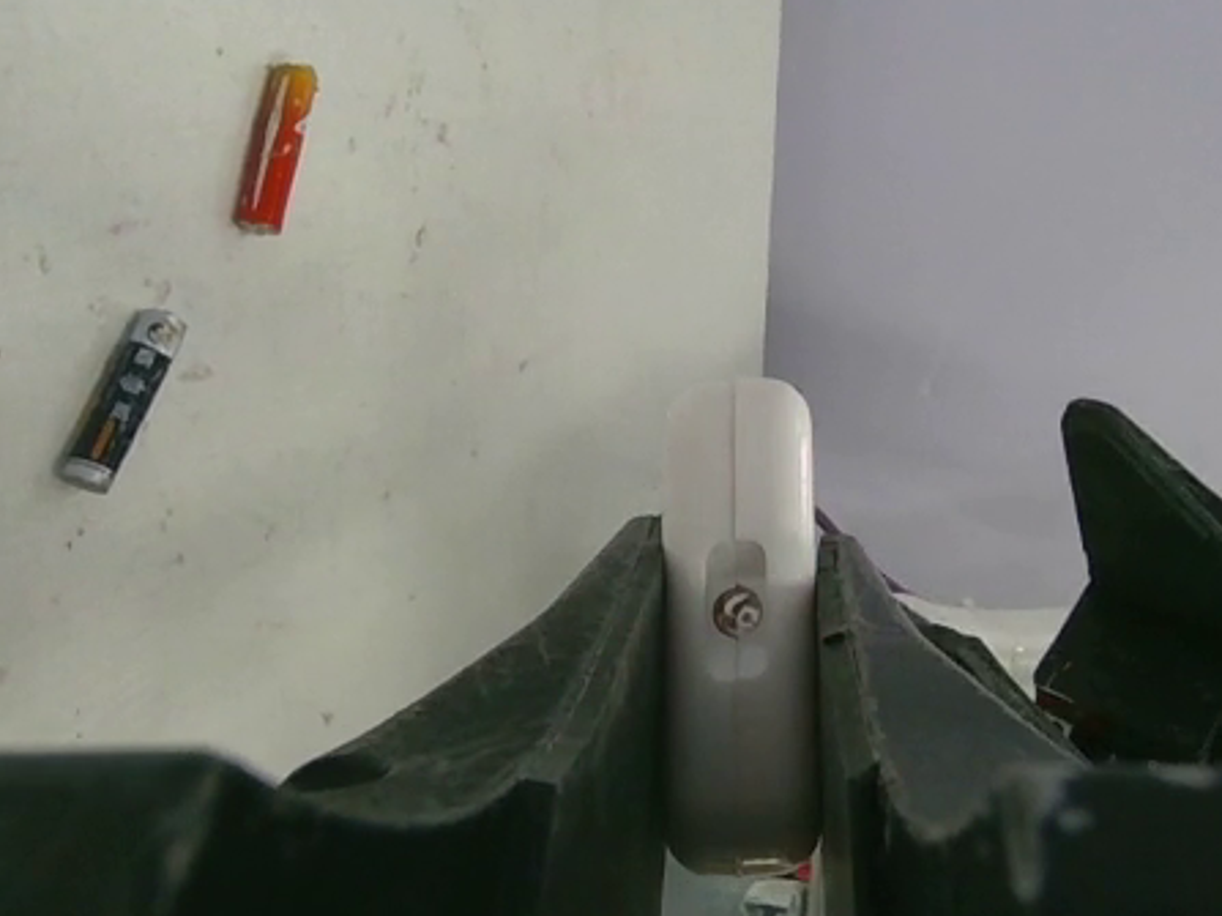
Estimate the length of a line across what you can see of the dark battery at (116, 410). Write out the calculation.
True size ≈ 4.2 cm
Opposite edges: (80, 484), (165, 313)
Apparent size = √((165 − 80)² + (484 − 313)²) = 191 px
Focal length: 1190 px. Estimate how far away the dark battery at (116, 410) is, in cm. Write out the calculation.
Distance = focal length × true size ÷ apparent size = 1190 × 4.2 ÷ 191 = 26.2 cm
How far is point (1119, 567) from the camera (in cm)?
33.2
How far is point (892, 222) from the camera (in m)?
0.81
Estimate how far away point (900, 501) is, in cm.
87.1
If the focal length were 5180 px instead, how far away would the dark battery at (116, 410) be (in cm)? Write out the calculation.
Distance = focal length × true size ÷ apparent size = 5180 × 4.2 ÷ 191 = 113.9 cm
